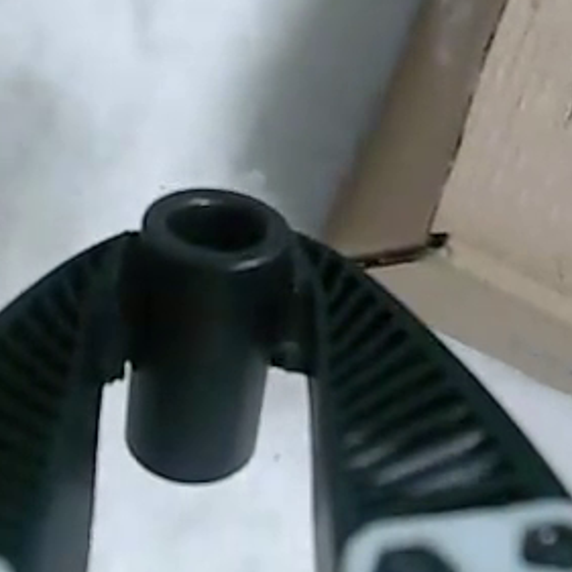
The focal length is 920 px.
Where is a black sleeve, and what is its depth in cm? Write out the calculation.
Location: (194, 377)
Edges: (204, 482), (221, 191)
Size in pixels = √((221 - 204)² + (482 - 191)²) = 291 px
Real size ≈ 4.1 cm
Distance = focal length · real size / size in pixels = 920 · 4.1 / 291 = 13.0 cm
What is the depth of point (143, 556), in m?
0.162
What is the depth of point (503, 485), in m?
0.086
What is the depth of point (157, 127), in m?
0.180
